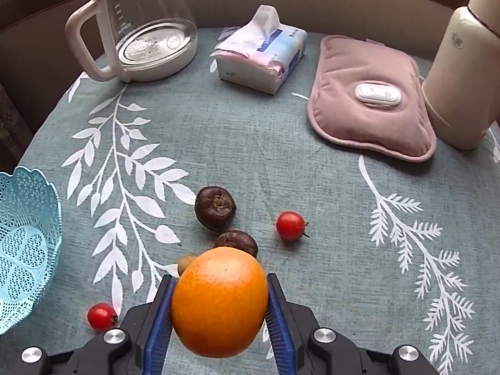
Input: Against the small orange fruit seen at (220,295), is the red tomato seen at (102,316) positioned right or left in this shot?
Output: left
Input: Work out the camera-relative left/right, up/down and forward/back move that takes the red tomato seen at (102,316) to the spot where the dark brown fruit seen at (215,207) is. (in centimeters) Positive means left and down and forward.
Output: (-10.7, -10.3, 3.3)
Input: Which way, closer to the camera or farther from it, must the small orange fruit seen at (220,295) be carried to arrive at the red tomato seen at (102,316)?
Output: farther
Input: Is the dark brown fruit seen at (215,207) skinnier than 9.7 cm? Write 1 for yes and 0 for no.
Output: 1
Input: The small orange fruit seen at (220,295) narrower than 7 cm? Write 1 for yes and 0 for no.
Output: 1
